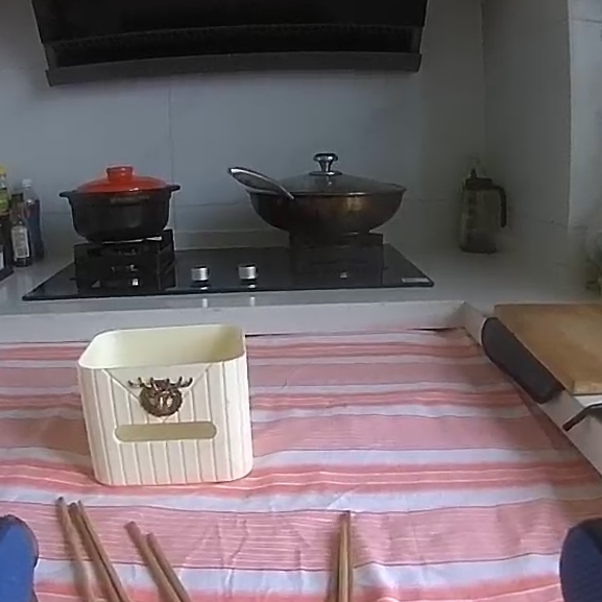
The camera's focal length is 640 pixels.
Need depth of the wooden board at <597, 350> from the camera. about 72.8 cm
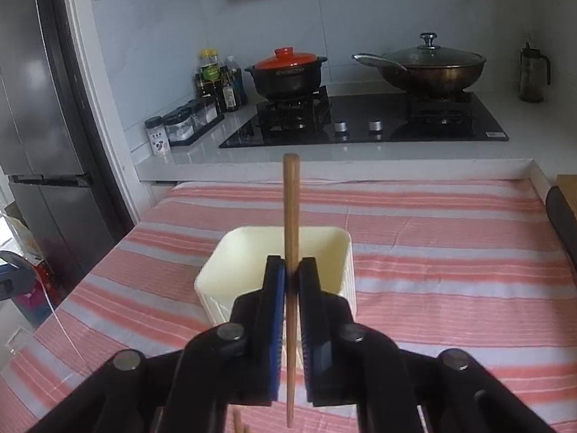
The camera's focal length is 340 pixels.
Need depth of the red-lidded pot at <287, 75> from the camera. about 92.0 cm
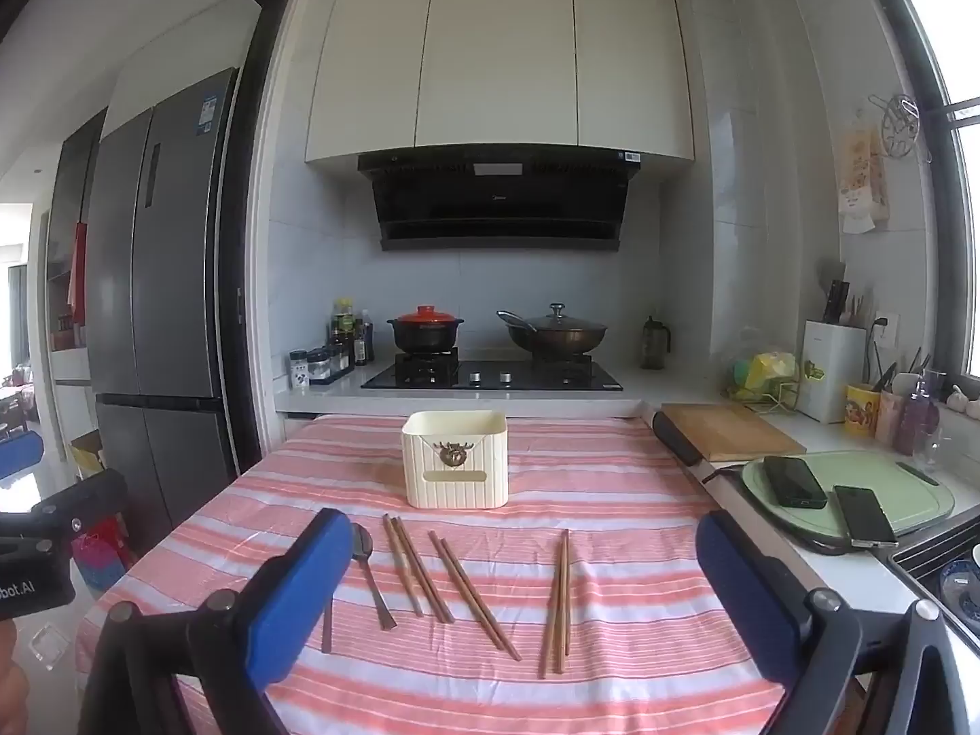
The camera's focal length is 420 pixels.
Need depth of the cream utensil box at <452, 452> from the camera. about 61.0 cm
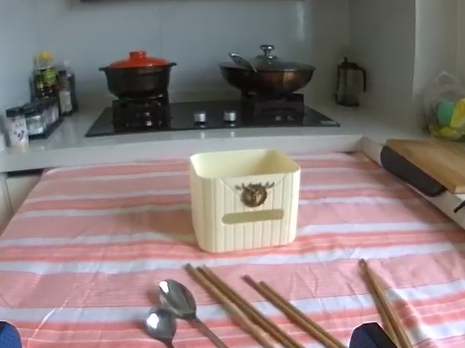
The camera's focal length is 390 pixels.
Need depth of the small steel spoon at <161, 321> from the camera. about 45.9 cm
